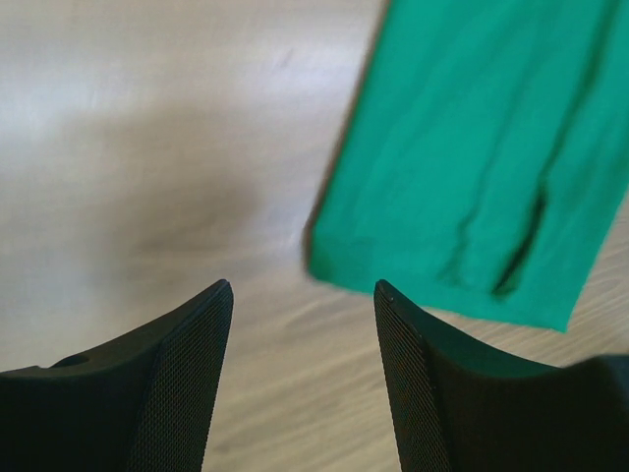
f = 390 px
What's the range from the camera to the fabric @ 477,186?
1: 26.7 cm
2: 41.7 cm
1
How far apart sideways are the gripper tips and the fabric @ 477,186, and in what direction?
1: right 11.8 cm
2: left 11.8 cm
1
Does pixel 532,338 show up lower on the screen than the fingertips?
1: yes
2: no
1
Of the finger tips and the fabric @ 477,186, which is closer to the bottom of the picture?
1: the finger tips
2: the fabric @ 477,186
1
